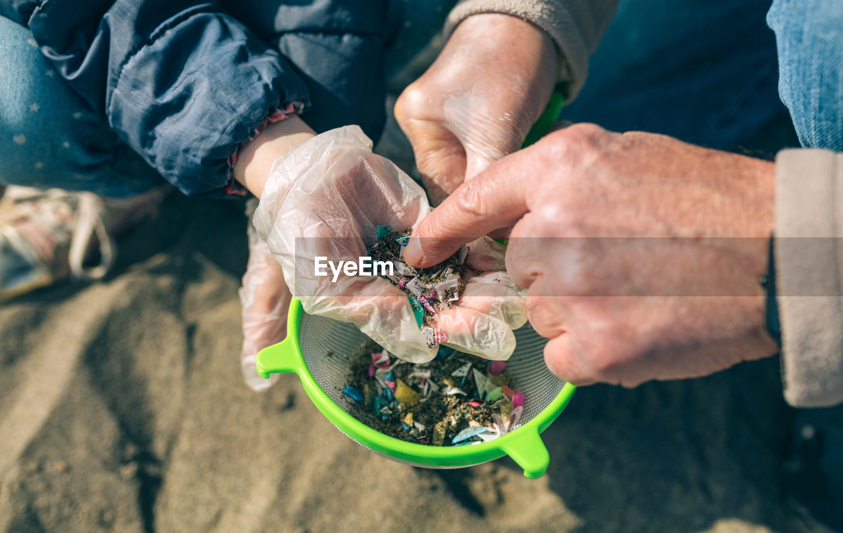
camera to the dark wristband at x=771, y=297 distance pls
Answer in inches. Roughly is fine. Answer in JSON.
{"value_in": 9}

